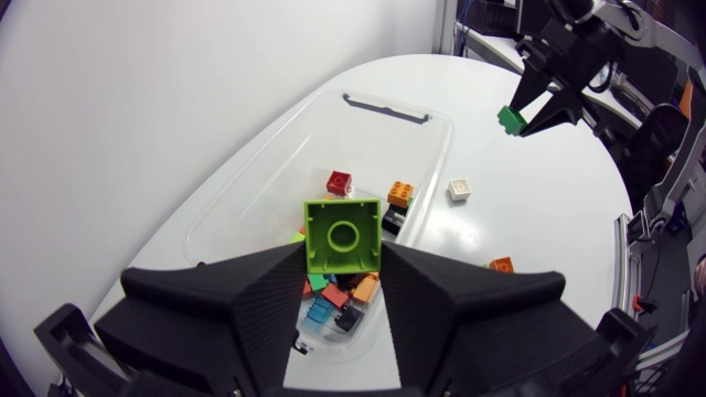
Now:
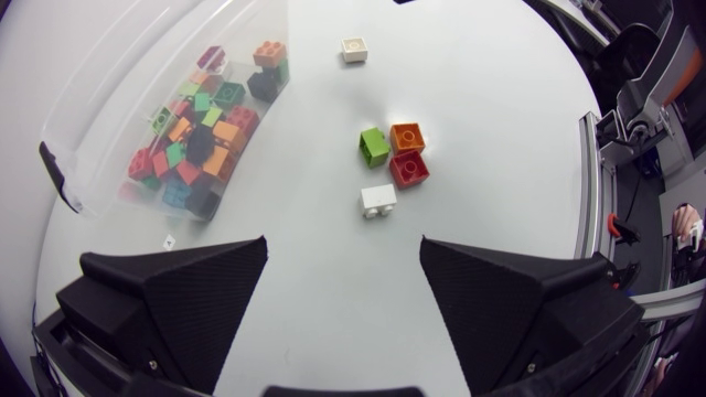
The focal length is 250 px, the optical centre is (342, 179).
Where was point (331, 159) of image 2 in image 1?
hidden
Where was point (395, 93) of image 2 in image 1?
[488, 226]
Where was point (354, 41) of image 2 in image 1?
[460, 182]
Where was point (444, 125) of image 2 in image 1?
[521, 250]
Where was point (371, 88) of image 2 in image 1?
[471, 222]
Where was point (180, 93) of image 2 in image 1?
hidden
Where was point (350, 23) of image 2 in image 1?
[446, 155]
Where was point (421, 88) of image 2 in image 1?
[505, 220]
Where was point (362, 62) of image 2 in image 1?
[464, 200]
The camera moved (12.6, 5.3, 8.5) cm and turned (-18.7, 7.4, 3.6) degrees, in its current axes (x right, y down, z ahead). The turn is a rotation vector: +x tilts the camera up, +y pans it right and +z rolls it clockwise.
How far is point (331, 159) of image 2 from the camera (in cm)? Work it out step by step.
In image 1: hidden, so can't triangulate
Depth by eye ≈ 28.0 cm
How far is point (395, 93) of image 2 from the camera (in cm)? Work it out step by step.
In image 1: (488, 226)
Lens distortion: too large to triangulate
Depth by eye ≈ 31.3 cm
